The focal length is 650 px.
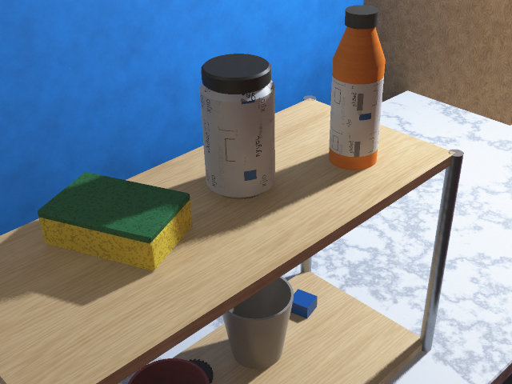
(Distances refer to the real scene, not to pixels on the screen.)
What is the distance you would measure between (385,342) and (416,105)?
2.463 ft

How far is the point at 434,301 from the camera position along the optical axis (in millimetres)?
770

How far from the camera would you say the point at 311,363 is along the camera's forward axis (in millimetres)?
786

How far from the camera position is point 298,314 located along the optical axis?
2.809 ft

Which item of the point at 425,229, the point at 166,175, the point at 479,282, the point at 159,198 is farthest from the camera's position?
the point at 425,229

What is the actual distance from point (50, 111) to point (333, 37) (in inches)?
27.12

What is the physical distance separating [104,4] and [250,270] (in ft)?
2.284

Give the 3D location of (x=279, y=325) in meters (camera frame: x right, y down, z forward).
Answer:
(0.027, 0.151, 0.742)

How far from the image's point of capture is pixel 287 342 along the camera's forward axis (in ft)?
2.682

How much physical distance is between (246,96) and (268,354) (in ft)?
1.142

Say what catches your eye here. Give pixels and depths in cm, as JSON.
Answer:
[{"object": "jar", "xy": [238, 125], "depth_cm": 56.0}, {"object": "bottle", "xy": [357, 91], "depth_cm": 60.4}]

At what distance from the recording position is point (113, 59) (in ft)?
3.638

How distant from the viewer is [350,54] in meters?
0.592

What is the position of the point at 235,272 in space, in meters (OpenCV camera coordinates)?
(-0.016, 0.064, 0.516)

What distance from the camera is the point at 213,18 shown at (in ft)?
4.005

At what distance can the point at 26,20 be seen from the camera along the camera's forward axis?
981 mm

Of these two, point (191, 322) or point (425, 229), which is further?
point (425, 229)

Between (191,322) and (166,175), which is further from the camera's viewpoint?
(166,175)
